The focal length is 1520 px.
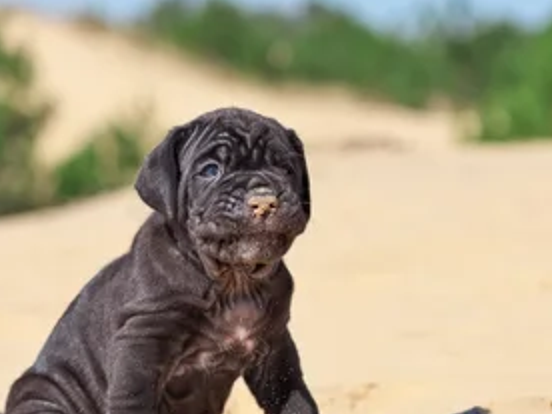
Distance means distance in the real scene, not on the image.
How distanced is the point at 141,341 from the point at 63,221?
10.1 meters

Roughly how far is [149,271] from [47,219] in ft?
35.0

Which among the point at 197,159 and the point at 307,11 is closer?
the point at 197,159

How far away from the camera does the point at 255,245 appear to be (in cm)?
538

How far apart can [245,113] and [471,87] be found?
44.9 m

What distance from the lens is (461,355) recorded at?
9035 millimetres

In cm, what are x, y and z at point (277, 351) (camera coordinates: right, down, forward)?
(0, 56, 594)

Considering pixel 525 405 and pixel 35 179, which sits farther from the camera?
pixel 35 179

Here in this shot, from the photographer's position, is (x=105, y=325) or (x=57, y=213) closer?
(x=105, y=325)

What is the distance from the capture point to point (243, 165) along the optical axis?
5.49 m

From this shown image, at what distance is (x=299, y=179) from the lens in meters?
5.57

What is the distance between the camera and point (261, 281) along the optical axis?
5694mm

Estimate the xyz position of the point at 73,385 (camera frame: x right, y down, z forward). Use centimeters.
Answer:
(-81, 71, 604)

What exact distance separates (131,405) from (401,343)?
4321 millimetres

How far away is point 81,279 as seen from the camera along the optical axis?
508 inches

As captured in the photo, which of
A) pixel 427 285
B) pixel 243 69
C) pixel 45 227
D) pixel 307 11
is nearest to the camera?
pixel 427 285

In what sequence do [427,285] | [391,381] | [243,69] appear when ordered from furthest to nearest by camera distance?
[243,69] > [427,285] > [391,381]

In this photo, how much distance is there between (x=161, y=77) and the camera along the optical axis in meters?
46.7

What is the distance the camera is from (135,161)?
927 inches

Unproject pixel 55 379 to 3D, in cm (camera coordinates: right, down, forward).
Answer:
(-89, 69, 609)

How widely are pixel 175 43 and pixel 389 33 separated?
747 centimetres

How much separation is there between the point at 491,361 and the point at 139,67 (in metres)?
39.3

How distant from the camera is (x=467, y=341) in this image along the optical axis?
951cm
